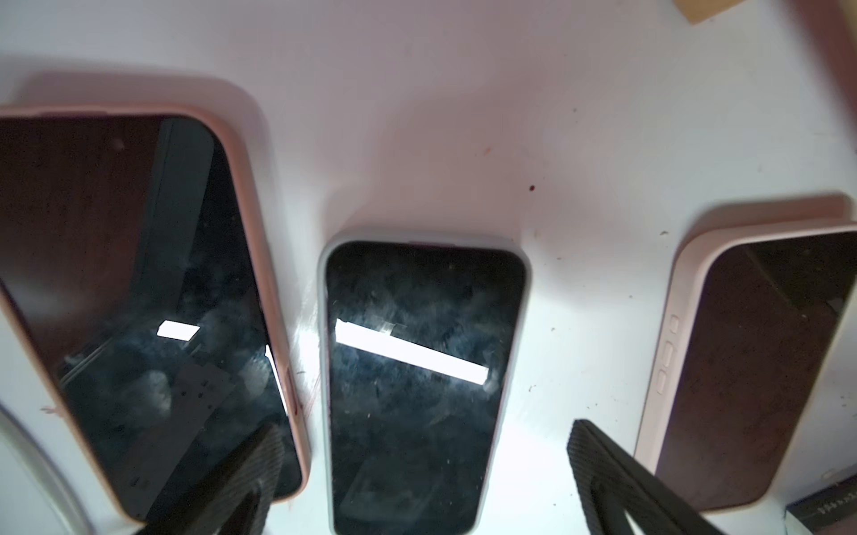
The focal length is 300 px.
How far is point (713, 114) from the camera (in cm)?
10.9
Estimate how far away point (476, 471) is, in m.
0.147
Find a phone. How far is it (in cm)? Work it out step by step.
Pixel: (421, 303)
Edges: (325, 384), (504, 384)
Apparent size = 504 - 325 = 179 px
Real size ≈ 7.6 cm
Distance from the camera = focal length · real size / apparent size = 300 · 7.6 / 179 = 12.7 cm
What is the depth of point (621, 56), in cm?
10.1
